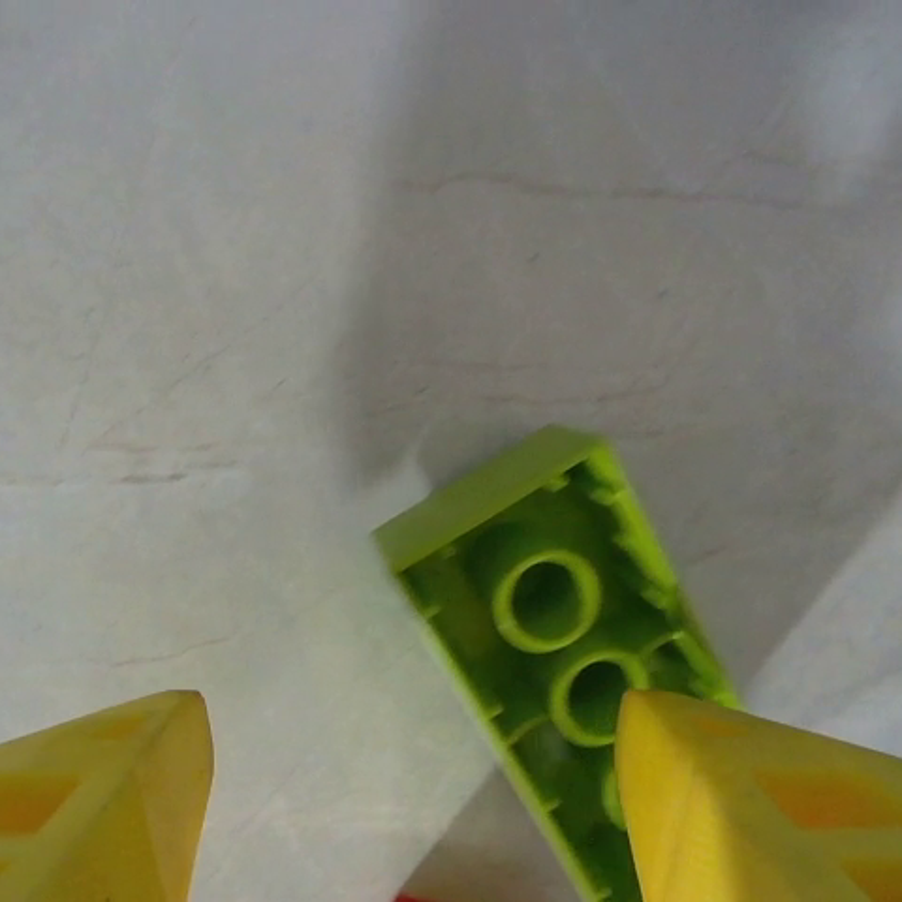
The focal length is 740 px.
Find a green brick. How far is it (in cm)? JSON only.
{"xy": [536, 621], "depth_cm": 9.7}
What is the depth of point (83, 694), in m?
0.107
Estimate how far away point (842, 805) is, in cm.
6.9
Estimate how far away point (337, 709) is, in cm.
11.4
